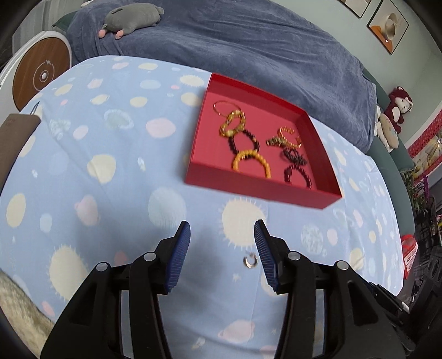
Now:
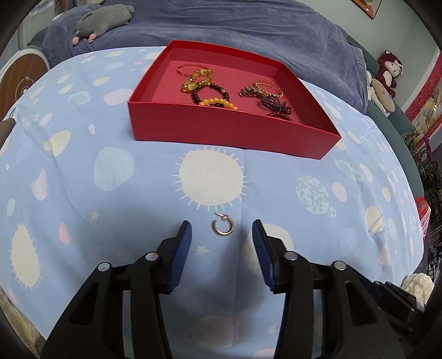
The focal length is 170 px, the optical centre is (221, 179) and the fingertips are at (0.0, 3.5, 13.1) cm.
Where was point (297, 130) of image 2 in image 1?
[309, 193]
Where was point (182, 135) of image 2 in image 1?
[224, 186]
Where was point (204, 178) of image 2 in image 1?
[239, 224]
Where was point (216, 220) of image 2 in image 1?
[246, 257]
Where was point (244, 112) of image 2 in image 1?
[272, 181]
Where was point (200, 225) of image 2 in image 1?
[236, 260]
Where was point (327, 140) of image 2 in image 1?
[330, 198]
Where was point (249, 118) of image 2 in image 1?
[275, 185]
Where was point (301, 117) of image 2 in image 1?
[313, 170]
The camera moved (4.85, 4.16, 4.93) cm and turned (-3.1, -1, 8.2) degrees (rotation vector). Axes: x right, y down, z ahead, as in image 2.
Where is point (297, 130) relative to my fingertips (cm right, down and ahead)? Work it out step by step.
In image 1: (309, 193)
Lens distortion: too large to triangulate
Estimated depth ≈ 16.2 cm
Right of the camera ≈ 8.1 cm
Down from the camera ≈ -5.2 cm
Offset = (right, down, depth) - fingertips = (8.1, -5.2, 16.2) - (0.0, 3.5, 13.1) = (8.1, -8.7, 3.1) cm
Would closing now pinch that exact spot? no
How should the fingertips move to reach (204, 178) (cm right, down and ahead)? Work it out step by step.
In image 1: (239, 224)
Lens distortion: small
Corrected for the turn = (239, 224) rotated by (3.1, 1, -8.2) degrees = (247, 211)
Shift in x = 247 - 204 = 43 px
Pixels from centre = 247 - 221 = 26 px
Depth = (focal length × move right - pixels from centre × move ahead) / shift = (170 × 4.85 - 26 × 4.93) / 43 = (824.5 - 128.18) / 43 = 696.32 / 43 = 16.2 cm
Right of the camera = (x - centre x) × depth / focal length = (204 - 221) × 16.2 / 170 = -1.6 cm
Down from the camera = (y - centre y) × depth / focal length = (178 - 179) × 16.2 / 170 = -0.1 cm
Offset = (right, down, depth) - fingertips = (-1.6, -0.1, 16.2) - (0.0, 3.5, 13.1) = (-1.6, -3.6, 3.1) cm
Would closing now pinch that exact spot? no
